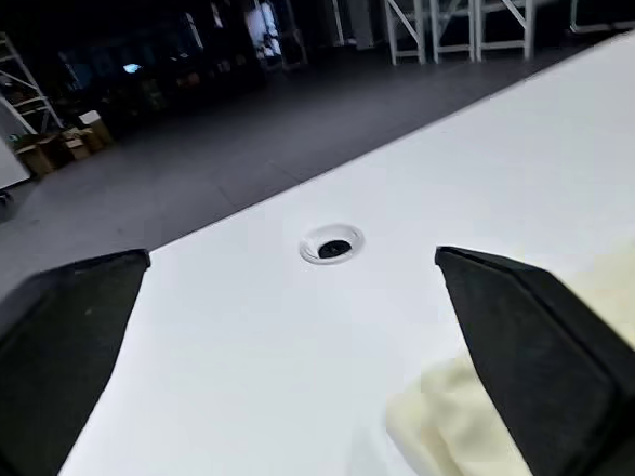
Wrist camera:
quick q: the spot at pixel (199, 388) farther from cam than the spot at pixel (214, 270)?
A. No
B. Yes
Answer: A
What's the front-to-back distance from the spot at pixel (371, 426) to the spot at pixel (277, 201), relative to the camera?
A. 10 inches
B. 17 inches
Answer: A
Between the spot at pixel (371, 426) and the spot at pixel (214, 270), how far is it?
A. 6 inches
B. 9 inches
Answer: B
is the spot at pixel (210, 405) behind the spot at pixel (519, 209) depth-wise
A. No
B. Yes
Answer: A
